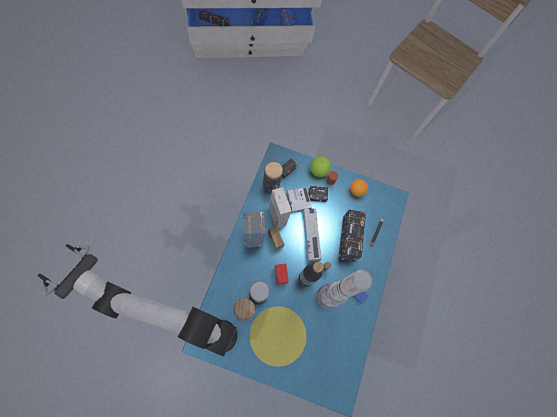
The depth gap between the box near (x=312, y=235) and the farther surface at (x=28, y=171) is 0.88 m.
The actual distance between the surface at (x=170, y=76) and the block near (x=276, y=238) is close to 1.73 m.
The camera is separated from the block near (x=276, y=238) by 1.33 m.
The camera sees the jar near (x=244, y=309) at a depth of 1.18 m.
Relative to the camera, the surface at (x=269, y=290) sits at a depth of 1.19 m.
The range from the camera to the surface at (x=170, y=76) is 2.54 m.
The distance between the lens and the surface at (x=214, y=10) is 2.37 m.
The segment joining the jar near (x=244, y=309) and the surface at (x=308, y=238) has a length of 0.35 m.
